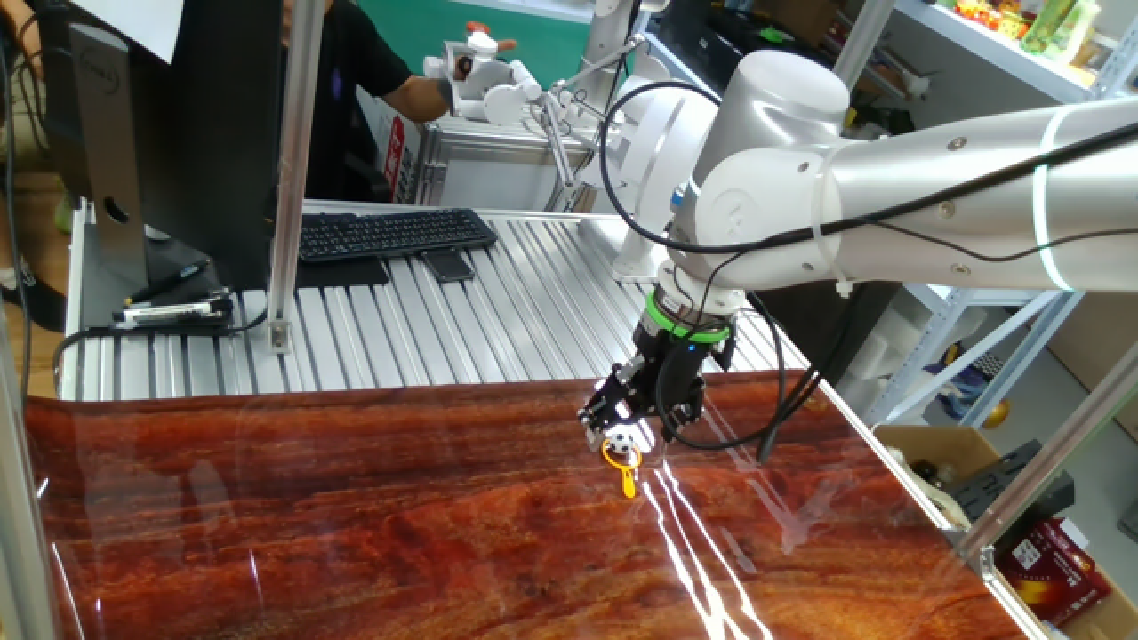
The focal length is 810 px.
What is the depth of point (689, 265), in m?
0.745
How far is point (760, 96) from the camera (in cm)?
64.8
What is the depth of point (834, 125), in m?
0.609
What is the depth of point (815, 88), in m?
0.630
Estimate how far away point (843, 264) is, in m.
0.510
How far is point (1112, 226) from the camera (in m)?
0.384
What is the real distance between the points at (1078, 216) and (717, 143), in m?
0.340
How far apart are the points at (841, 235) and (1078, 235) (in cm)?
13.0
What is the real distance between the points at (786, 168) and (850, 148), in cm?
4.0
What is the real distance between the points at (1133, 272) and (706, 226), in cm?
25.8
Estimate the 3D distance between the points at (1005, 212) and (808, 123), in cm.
21.6
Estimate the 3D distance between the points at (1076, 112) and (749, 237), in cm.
19.9
